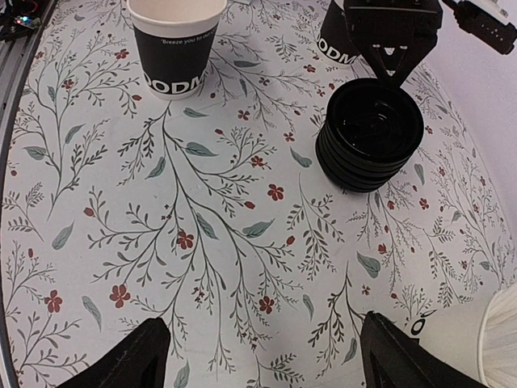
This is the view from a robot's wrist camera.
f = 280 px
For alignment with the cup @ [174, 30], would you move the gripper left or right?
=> left
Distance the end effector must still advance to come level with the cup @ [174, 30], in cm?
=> roughly 15.5 cm
